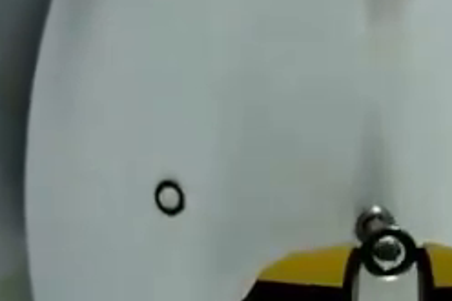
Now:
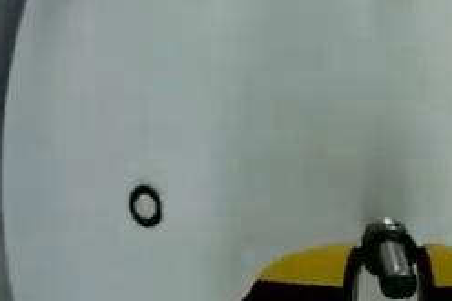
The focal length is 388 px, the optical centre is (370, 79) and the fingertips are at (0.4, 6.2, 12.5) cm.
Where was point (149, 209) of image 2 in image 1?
[172, 200]
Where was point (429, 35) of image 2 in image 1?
[413, 59]
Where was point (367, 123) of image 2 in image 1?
[362, 133]
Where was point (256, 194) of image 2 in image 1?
[264, 189]
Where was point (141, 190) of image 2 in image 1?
[165, 184]
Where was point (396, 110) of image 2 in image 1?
[387, 124]
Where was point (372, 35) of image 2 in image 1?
[366, 58]
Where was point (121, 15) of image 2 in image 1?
[143, 30]
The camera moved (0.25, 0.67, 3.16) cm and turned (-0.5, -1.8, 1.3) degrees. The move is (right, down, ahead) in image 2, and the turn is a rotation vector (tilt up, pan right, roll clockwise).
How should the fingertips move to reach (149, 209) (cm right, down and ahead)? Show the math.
Same point in image 1: (172, 200)
Lens distortion: too large to triangulate
Depth by eye ≈ 14.5 cm
Right of the camera ≈ -9.8 cm
Down from the camera ≈ 5.8 cm
From the fingertips = (right, down, depth) − fingertips = (-9.8, 5.8, 14.5) − (0.4, 6.2, 12.5) = (-10.2, -0.4, 2.0) cm
Between the fingers? no
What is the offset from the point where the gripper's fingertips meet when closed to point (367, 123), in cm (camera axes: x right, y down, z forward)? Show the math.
Same point in image 1: (362, 133)
Lens distortion: small
Corrected for the turn = (362, 133) rotated by (0.5, 1.8, -1.3) degrees = (375, 130)
Parallax in x = 375 − 367 = 8 px, too small to triangulate
Depth by eye ≈ 15.5 cm
Right of the camera = (x − centre x) × depth / focal length = (367 − 370) × 15.5 / 388 = -0.1 cm
Down from the camera = (y − centre y) × depth / focal length = (123 − 79) × 15.5 / 388 = 1.8 cm
From the fingertips = (right, down, depth) − fingertips = (-0.1, 1.8, 15.5) − (0.4, 6.2, 12.5) = (-0.5, -4.4, 3.0) cm
Between the fingers? no
